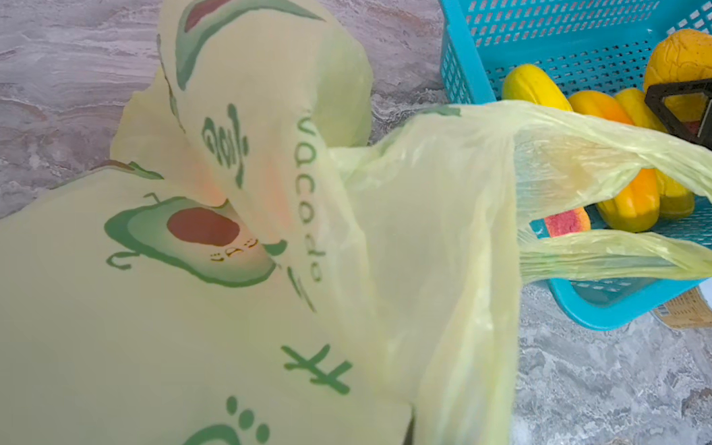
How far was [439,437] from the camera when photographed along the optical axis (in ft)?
0.28

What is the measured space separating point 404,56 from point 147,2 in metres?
0.20

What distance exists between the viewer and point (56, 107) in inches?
13.23

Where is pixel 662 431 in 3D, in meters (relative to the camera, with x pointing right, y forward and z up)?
(0.254, 0.352, -0.162)

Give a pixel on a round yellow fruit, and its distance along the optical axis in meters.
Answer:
(688, 58), 0.328 meters

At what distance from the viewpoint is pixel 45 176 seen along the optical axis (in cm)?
32.6

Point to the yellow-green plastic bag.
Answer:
(75, 341)

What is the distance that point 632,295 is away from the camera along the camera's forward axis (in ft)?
0.87

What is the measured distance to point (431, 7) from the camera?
1.336ft

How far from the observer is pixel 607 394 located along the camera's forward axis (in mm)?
352

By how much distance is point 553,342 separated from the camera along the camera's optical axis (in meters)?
0.35

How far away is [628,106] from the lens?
1.196 feet

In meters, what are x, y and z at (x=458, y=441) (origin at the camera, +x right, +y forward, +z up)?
(0.019, 0.084, -0.037)
